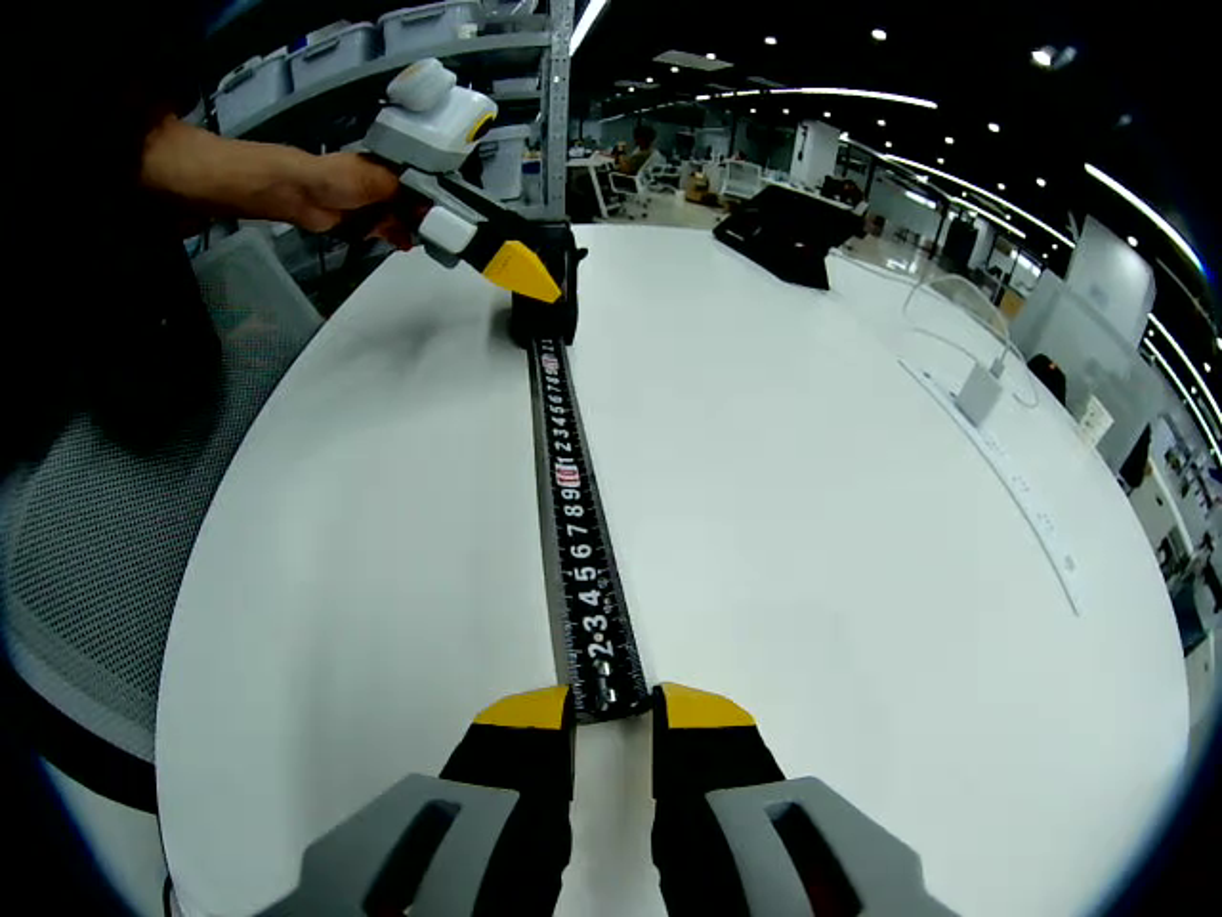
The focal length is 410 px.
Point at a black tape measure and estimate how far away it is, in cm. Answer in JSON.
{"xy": [592, 621], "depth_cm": 12.8}
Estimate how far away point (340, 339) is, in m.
0.293
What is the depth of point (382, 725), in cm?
10.9
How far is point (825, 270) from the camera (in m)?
0.417
